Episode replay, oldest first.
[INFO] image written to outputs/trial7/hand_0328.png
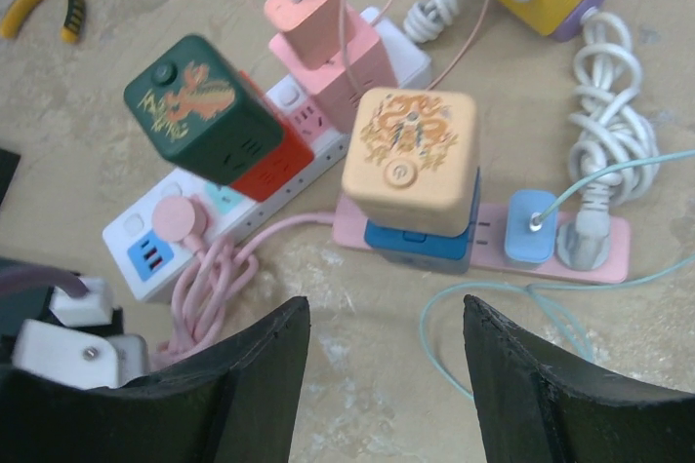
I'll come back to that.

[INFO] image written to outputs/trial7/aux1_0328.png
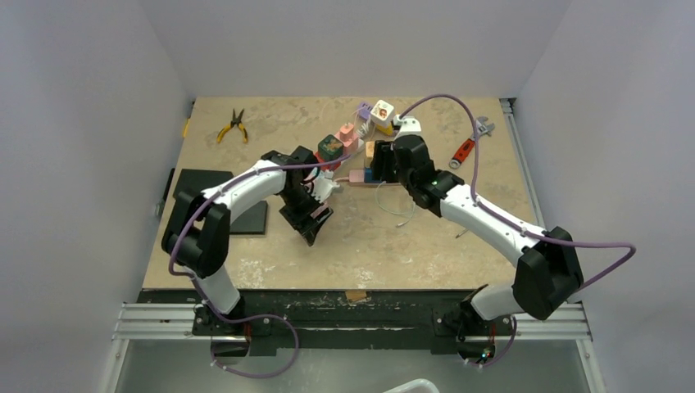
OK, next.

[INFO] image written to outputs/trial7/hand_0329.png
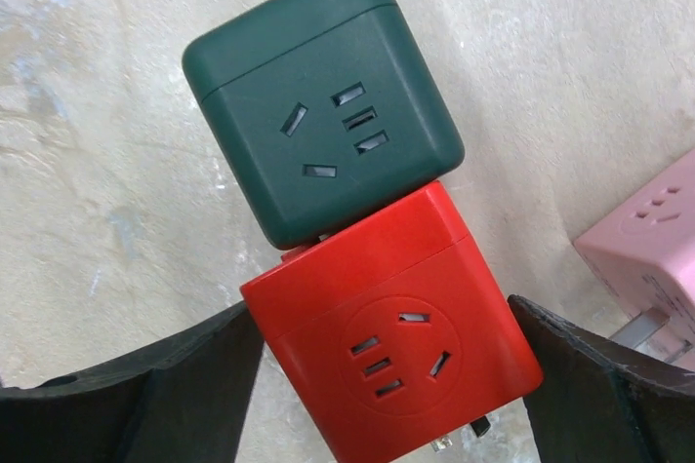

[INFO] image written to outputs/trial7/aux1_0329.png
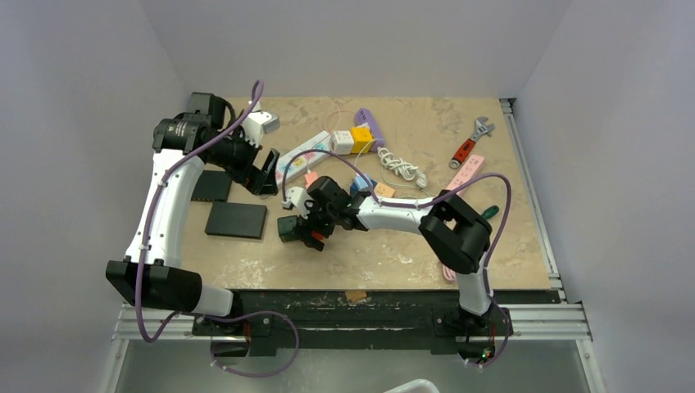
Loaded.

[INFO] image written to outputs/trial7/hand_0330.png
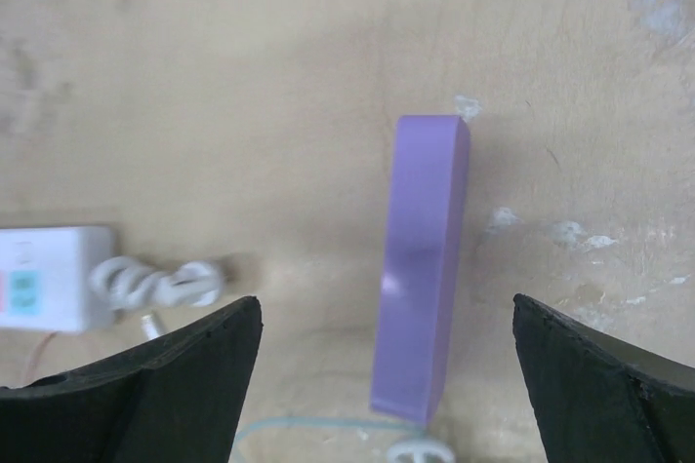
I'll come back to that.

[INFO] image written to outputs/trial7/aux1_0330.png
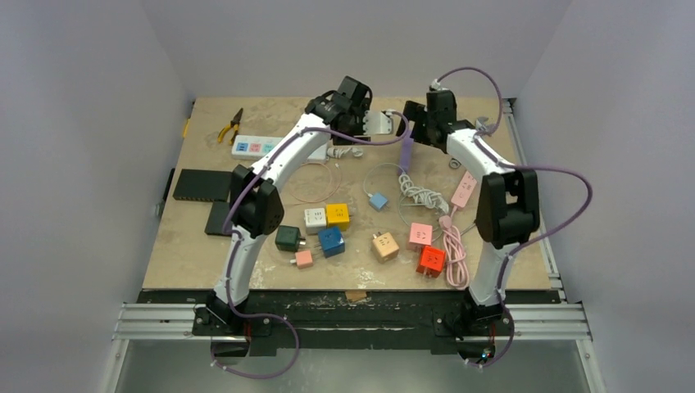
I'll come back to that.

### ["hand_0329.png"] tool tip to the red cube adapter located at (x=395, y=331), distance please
~4.5 cm

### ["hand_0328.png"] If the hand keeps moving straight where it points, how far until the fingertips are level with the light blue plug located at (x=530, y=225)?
~7.9 cm

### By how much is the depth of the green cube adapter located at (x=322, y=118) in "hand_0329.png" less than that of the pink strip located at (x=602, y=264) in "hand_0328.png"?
17.0 cm

